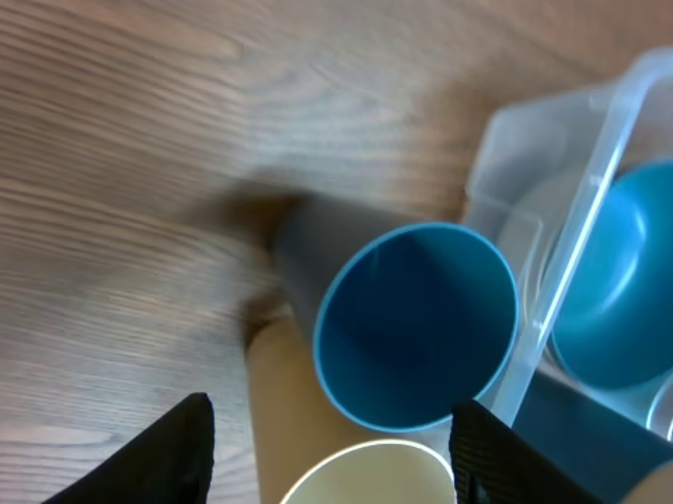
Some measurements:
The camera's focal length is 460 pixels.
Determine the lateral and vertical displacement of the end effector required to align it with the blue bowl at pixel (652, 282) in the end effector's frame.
Right: 26.2 cm, then down: 11.3 cm.
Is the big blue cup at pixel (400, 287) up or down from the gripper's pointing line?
Down.
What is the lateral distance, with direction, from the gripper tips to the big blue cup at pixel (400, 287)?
Right: 4.1 cm.
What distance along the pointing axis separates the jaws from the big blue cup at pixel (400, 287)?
17.7 cm.
